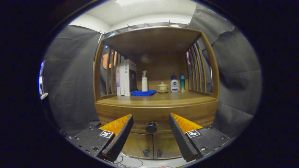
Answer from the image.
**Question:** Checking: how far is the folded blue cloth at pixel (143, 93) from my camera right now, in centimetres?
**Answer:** 47.2 cm

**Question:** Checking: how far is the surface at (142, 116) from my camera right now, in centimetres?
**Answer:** 24.7 cm

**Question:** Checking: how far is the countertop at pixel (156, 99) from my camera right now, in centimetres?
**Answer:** 33.9 cm

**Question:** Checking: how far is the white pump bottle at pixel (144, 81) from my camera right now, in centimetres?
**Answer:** 55.4 cm

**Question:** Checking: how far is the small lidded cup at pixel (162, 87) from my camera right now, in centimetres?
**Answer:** 51.4 cm

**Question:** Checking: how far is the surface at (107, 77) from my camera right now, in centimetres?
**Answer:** 38.5 cm

